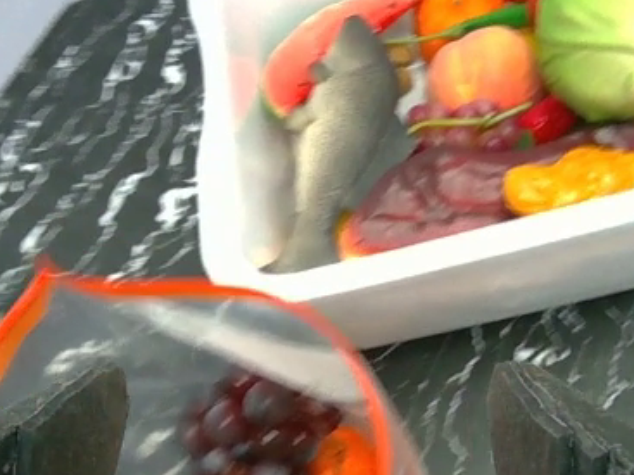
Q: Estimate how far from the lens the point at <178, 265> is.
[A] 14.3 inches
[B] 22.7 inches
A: [B]
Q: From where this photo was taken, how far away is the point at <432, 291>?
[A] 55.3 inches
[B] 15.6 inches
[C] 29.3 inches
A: [B]
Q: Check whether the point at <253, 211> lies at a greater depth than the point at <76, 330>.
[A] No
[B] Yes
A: [B]
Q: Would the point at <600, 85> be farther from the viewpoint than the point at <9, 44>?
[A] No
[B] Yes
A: [A]
